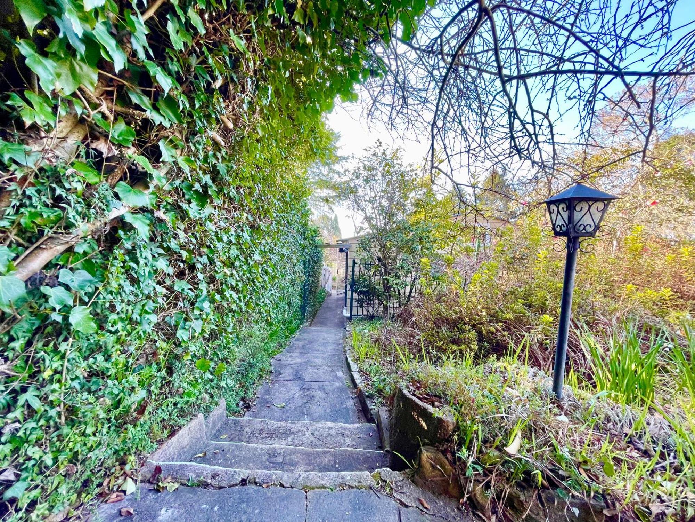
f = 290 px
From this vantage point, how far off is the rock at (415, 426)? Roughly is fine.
1.6 m.
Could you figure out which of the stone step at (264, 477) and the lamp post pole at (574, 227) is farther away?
The lamp post pole.
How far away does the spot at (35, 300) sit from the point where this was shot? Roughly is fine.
1.1 m.
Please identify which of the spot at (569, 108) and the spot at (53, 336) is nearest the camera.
The spot at (53, 336).
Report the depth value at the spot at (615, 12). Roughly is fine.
1.7 m.
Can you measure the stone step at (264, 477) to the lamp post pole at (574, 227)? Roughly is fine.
2.2 m.
